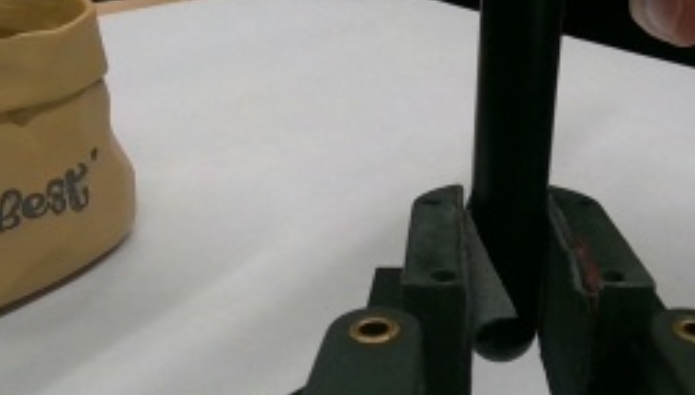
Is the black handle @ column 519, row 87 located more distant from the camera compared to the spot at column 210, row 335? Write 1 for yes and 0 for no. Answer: 0
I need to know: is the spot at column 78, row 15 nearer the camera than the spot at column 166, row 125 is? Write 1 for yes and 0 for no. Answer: 1
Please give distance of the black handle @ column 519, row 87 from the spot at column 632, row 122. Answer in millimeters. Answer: 303 millimetres
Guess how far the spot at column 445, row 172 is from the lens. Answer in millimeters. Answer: 273 millimetres
